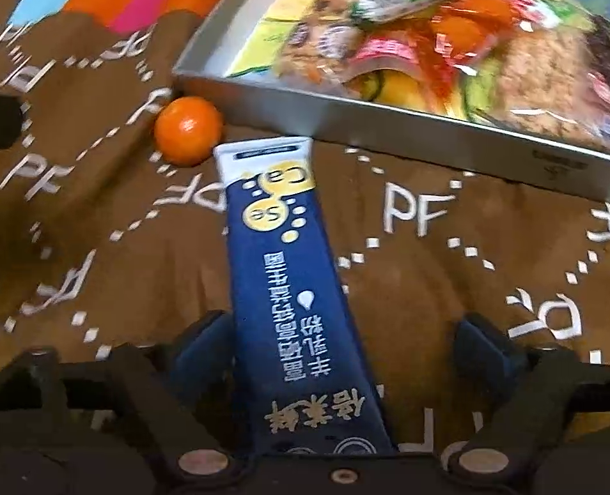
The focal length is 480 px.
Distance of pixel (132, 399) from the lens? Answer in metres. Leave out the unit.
0.074
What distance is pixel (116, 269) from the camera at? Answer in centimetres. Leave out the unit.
17.0
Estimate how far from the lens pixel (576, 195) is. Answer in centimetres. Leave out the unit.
19.0
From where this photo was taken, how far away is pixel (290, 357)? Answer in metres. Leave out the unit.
0.137
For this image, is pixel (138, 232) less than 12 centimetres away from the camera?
no
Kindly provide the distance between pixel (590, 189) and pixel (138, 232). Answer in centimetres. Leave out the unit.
19.5
